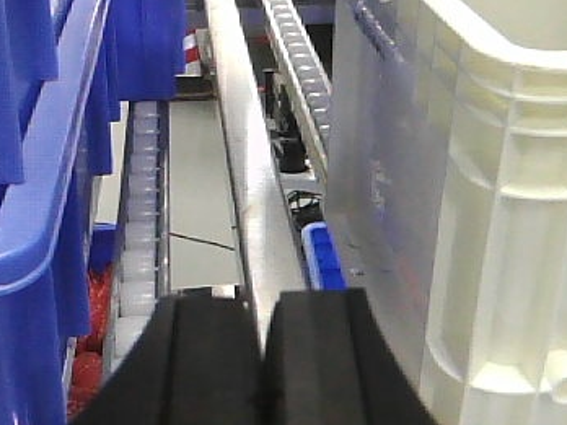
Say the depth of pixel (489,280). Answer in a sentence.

The depth of pixel (489,280) is 30.2 cm.

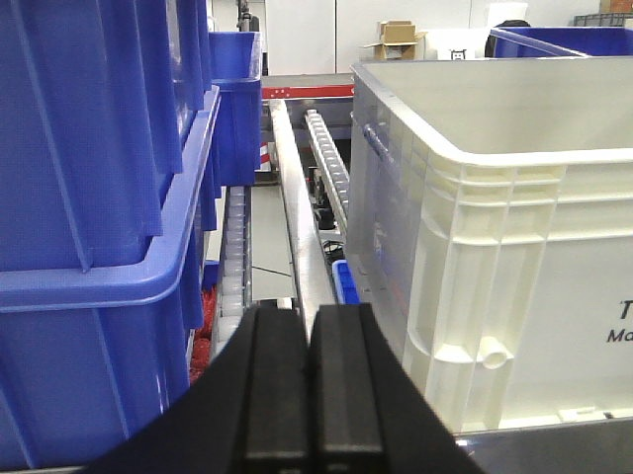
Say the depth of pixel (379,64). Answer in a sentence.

The depth of pixel (379,64) is 50.1 cm.

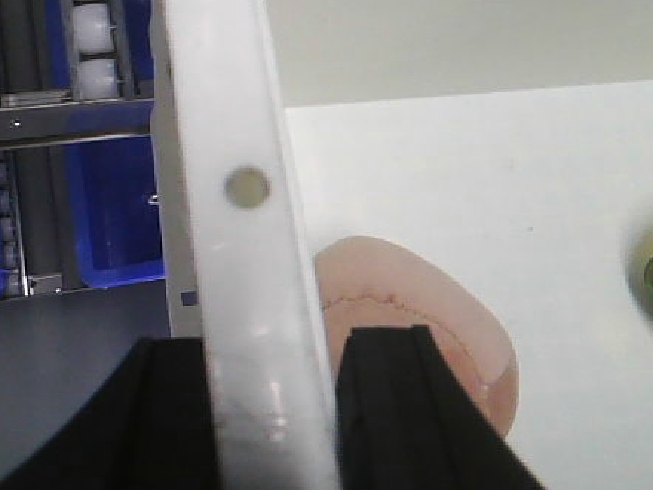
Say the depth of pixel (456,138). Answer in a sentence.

The depth of pixel (456,138) is 37.4 cm.

